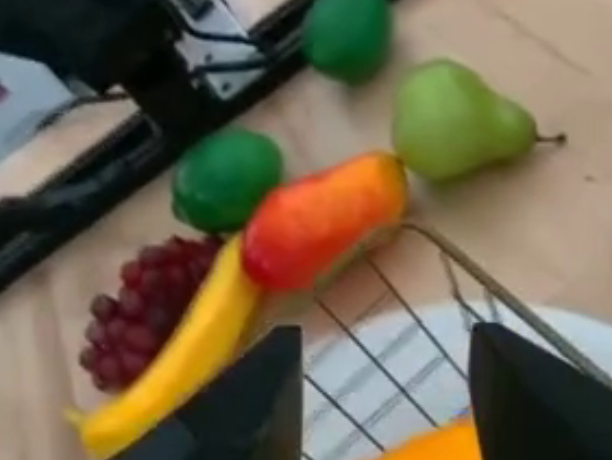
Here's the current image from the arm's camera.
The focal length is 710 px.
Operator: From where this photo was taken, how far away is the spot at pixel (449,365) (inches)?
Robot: Maybe 15.3 inches.
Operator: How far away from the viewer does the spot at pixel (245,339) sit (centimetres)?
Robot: I'd say 46.6 centimetres.
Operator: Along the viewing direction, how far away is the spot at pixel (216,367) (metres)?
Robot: It's roughly 0.451 metres from the lens.
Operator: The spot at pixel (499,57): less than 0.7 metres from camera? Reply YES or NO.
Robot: YES.
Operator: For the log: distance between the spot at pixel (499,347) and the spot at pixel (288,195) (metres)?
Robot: Looks like 0.348 metres.
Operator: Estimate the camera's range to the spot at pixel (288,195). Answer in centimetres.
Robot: Roughly 43.7 centimetres from the viewpoint.
